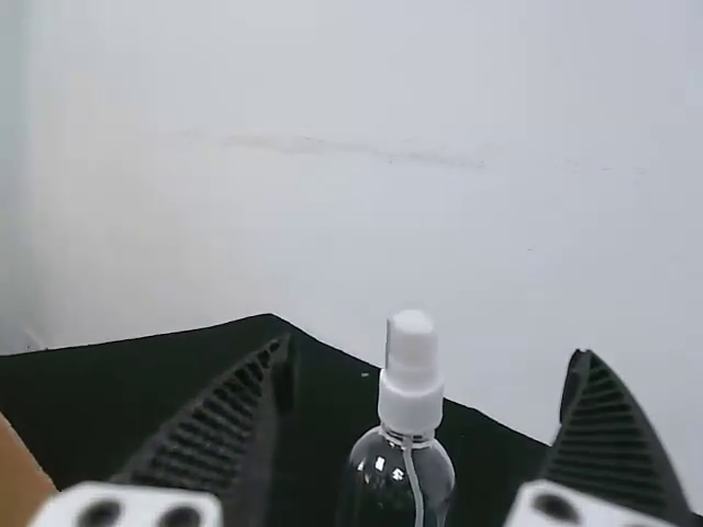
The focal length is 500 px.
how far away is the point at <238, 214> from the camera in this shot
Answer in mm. 627 mm
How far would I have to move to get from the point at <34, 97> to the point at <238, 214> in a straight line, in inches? 23 in
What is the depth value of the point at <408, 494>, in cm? 17 cm
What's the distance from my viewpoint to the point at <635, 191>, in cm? 36 cm
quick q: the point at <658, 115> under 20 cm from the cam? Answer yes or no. no
